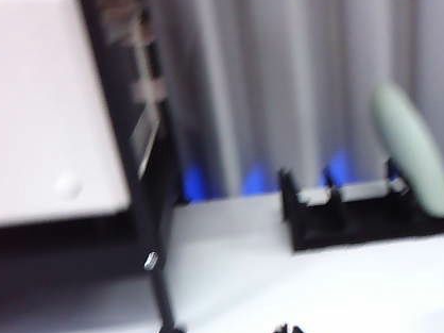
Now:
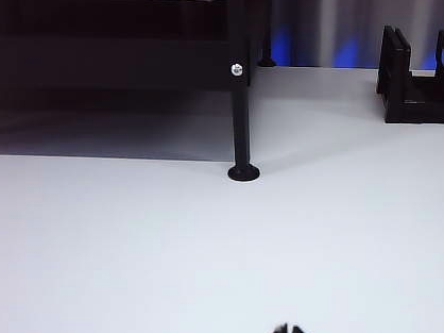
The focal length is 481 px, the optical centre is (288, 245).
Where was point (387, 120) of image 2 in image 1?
[294, 248]
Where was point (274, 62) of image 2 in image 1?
[190, 196]
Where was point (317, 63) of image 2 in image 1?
[228, 192]
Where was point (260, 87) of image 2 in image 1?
[179, 232]
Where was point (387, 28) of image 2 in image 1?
[281, 171]
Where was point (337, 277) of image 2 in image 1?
out of view
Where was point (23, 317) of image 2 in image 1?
out of view
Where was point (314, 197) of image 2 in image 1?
out of view
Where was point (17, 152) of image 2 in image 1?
out of view
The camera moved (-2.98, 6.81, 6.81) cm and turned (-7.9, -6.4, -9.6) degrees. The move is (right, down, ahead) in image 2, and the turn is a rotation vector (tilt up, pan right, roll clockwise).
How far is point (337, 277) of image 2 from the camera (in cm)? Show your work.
Same point in image 1: out of view, so can't triangulate
Depth ≈ 31.6 cm
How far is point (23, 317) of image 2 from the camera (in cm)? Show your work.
Same point in image 1: out of view, so can't triangulate
Depth ≈ 28.1 cm
